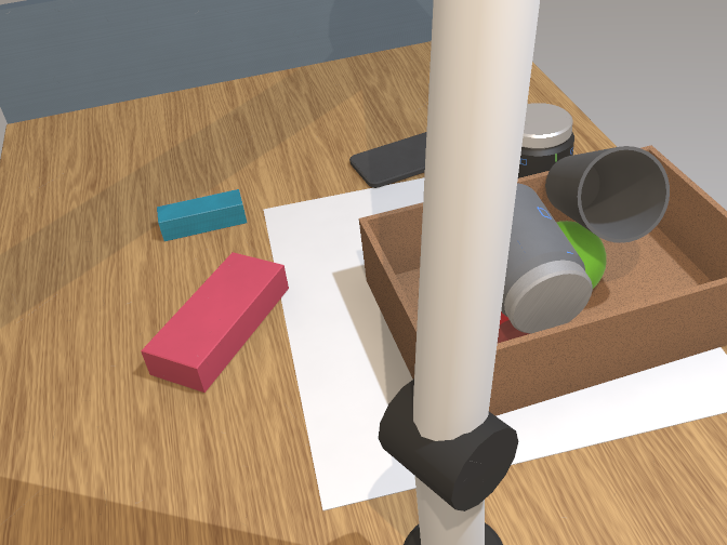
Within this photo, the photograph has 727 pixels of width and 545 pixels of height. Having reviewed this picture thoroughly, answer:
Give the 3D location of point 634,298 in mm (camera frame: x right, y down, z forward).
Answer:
(245, 24, 726)

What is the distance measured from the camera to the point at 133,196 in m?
0.942

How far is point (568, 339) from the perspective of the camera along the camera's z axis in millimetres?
611

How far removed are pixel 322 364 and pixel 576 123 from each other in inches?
18.72

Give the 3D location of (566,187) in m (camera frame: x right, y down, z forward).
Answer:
(0.171, -0.072, 0.679)

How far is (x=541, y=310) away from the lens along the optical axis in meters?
0.622

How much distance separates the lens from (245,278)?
756mm

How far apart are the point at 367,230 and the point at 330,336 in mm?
101

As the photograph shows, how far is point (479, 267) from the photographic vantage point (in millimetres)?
353

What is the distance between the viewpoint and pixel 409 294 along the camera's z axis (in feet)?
2.492

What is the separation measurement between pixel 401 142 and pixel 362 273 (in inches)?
9.14

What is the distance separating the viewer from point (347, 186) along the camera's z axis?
3.006 feet

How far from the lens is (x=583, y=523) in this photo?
56.3 centimetres

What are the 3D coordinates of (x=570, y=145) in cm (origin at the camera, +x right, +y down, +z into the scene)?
(19.8, -12.2, 76.9)

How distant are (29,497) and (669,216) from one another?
0.615 metres

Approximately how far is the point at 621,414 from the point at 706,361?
9.6cm

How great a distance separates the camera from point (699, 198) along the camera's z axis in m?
0.719

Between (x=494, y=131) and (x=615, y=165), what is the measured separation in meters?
0.434
